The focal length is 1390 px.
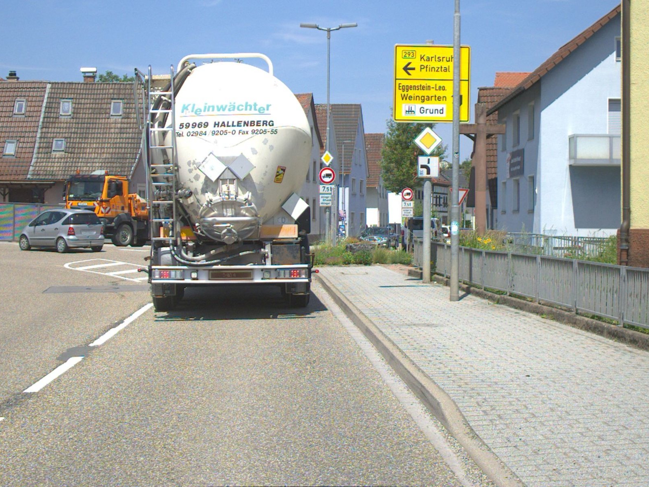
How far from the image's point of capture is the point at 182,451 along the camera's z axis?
29.8ft

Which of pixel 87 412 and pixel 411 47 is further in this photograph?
pixel 411 47

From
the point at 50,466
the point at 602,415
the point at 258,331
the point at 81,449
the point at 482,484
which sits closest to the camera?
the point at 482,484

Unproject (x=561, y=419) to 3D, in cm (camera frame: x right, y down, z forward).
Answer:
(166, 122, 974)

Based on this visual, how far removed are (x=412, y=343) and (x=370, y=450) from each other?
6115 mm

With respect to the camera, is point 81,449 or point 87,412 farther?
point 87,412

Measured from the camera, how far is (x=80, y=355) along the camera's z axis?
15.3 metres

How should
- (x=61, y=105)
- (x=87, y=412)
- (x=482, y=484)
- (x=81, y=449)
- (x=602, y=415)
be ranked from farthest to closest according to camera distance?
1. (x=61, y=105)
2. (x=87, y=412)
3. (x=602, y=415)
4. (x=81, y=449)
5. (x=482, y=484)

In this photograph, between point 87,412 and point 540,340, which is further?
point 540,340

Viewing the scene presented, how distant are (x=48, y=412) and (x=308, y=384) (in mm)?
2740

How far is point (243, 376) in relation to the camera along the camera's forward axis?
1327 cm

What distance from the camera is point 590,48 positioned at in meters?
47.8

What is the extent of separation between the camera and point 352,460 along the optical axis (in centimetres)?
868

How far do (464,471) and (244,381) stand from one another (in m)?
4.74

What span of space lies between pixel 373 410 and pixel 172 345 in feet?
19.6

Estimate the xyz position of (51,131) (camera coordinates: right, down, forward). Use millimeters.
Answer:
(-14115, -5737, 71677)

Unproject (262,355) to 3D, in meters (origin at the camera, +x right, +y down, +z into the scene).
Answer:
(-0.68, 1.22, 15.21)

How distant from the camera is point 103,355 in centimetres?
1534

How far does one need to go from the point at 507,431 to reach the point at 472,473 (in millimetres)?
1217

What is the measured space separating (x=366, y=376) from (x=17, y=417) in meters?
3.77

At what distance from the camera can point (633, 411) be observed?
9978 millimetres

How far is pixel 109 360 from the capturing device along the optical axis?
14848 mm

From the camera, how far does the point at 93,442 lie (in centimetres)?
952
